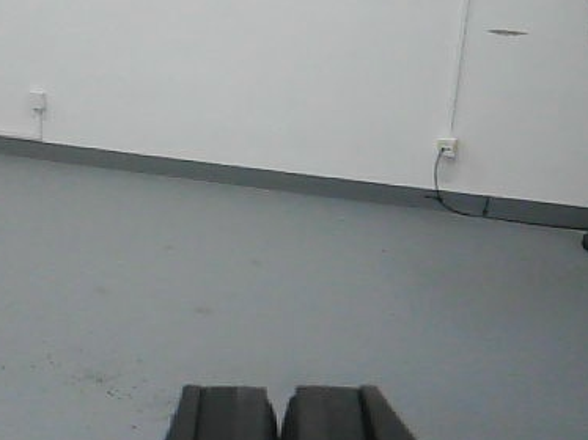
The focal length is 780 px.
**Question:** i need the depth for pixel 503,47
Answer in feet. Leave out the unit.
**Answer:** 10.9

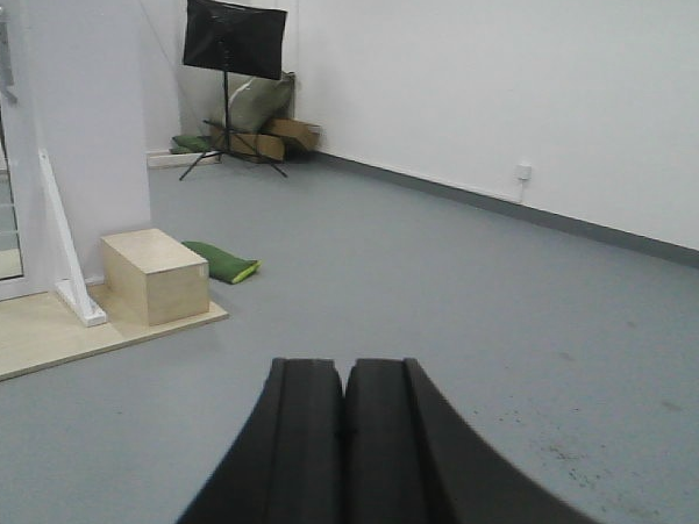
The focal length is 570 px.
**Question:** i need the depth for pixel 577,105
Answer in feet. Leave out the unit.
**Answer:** 11.0

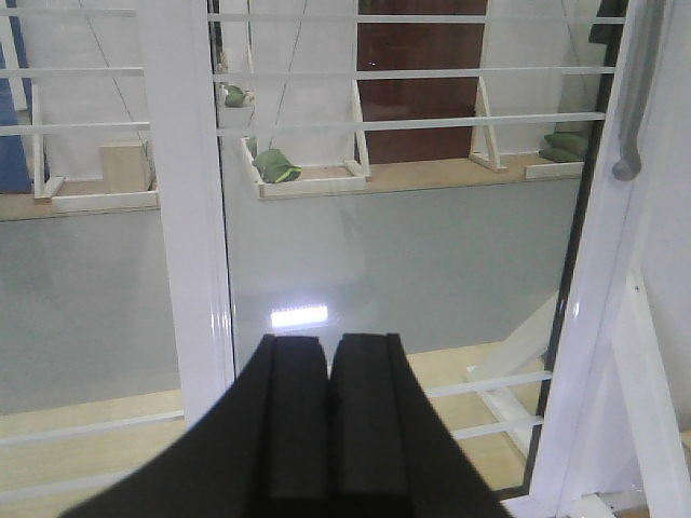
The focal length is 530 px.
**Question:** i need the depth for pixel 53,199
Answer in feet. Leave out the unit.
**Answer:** 2.2

